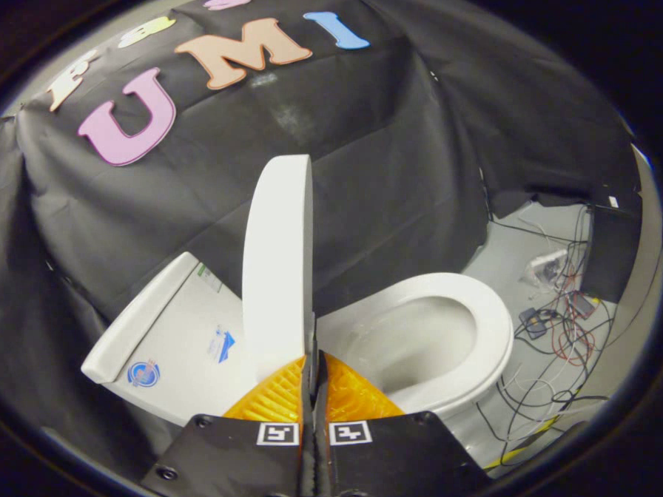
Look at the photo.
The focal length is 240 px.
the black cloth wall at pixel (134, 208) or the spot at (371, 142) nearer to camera The black cloth wall at pixel (134, 208).
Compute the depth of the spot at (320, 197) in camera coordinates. 0.672 metres.
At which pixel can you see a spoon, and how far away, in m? Spoon not found.
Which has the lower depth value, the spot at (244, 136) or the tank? The tank.
